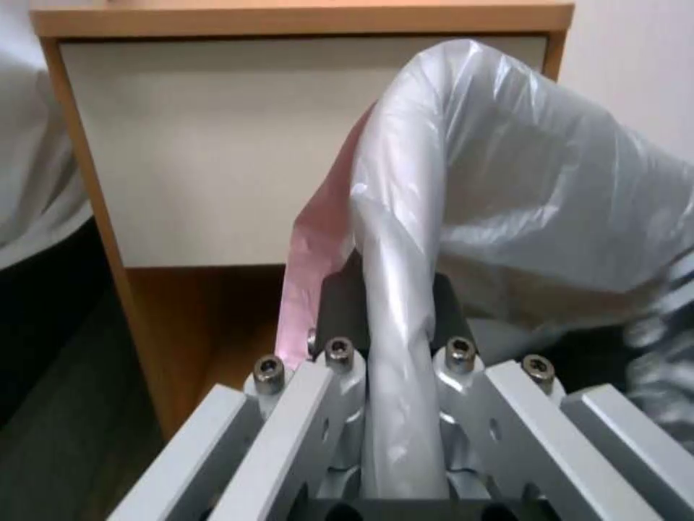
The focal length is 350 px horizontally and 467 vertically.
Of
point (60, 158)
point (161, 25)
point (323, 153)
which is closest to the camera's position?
point (161, 25)

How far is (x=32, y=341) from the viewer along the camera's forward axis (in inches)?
12.87

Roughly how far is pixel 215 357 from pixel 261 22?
419mm

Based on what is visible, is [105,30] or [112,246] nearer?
[105,30]

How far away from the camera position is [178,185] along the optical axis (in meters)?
0.29

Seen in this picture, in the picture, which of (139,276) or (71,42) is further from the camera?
(139,276)

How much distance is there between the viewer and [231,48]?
0.25 metres

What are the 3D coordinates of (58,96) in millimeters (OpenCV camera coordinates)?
(-219, -93, 266)

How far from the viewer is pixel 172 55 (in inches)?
9.97

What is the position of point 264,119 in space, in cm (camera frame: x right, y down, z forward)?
(-6.4, -8.1, 27.3)

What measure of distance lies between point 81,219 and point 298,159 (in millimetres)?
239

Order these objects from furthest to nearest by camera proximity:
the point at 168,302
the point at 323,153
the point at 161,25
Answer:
the point at 168,302, the point at 323,153, the point at 161,25

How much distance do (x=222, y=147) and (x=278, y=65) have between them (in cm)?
6.8

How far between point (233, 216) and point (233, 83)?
0.276 feet

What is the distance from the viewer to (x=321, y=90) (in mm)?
264

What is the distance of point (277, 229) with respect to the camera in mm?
312

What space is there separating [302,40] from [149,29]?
10.2cm

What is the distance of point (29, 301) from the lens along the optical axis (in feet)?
1.03

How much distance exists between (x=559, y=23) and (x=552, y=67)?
1.35 inches

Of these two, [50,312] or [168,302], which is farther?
[168,302]

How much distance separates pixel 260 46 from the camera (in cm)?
25.1

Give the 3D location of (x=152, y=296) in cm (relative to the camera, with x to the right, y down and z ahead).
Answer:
(-20.8, 2.9, 37.6)

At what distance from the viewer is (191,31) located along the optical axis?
0.770ft
